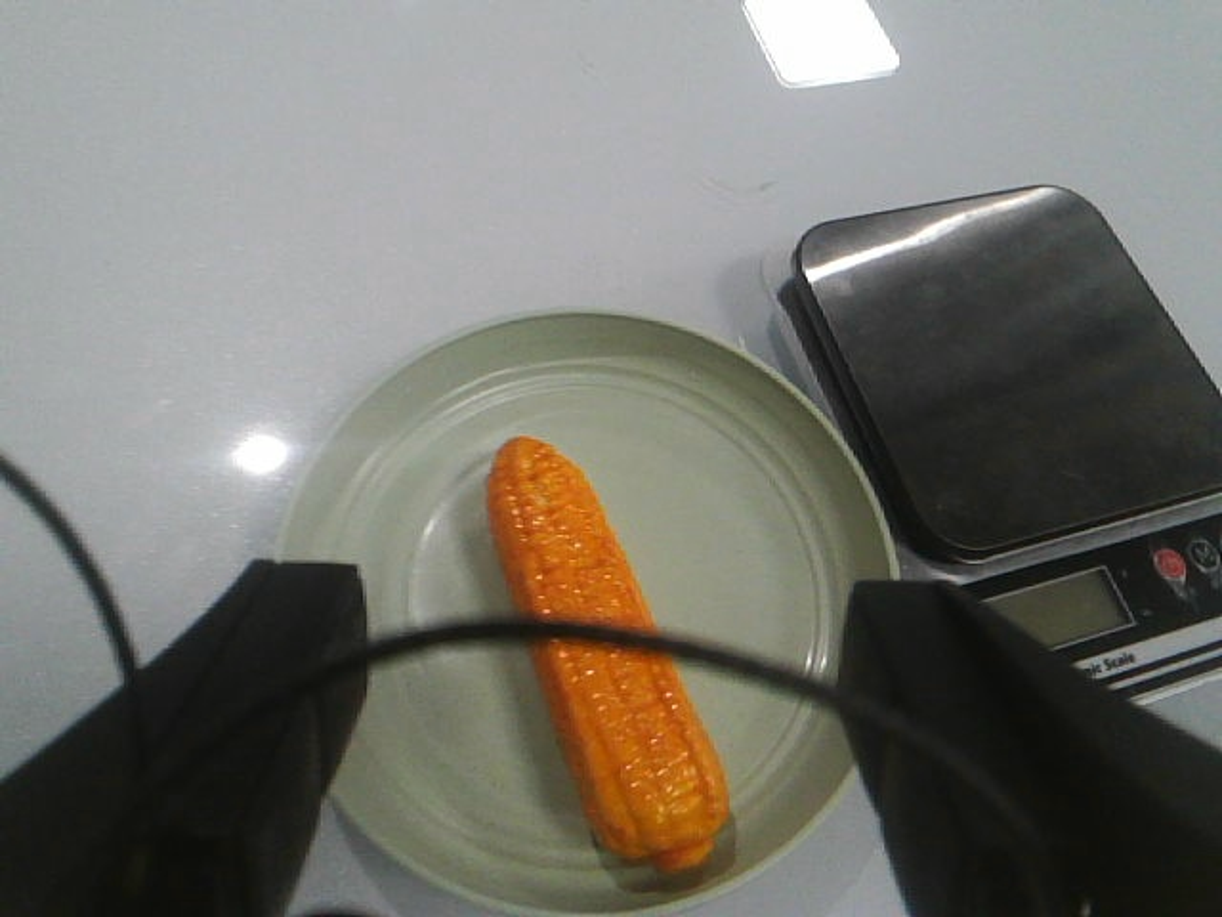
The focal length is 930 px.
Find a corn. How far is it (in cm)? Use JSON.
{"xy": [634, 740], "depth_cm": 25.7}
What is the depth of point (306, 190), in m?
0.40
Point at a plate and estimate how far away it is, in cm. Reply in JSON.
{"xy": [739, 505], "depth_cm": 33.7}
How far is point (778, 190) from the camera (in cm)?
42.6
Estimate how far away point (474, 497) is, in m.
0.33
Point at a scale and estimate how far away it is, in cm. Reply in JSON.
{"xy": [1024, 405], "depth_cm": 33.6}
